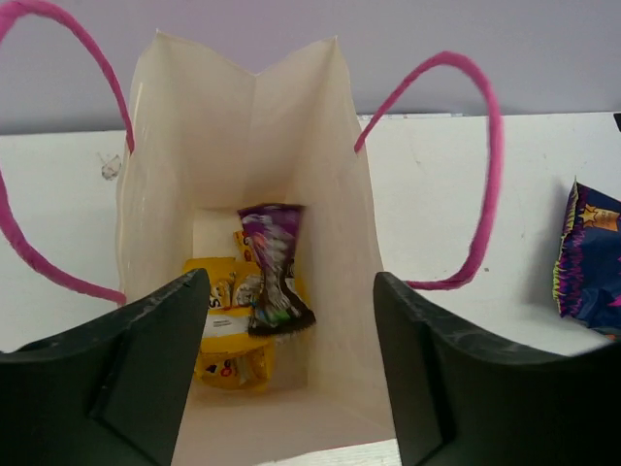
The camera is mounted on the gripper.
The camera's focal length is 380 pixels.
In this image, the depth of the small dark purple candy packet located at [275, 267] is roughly 14.2 in.
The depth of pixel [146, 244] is 8.7 in.
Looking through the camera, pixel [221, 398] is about 13.6 in away.
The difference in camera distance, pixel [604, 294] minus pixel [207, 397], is 2.7 in.
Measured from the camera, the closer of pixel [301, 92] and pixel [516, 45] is pixel [301, 92].
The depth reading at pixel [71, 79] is 15.0 in.
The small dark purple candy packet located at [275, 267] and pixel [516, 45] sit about 14.2 in from each other.
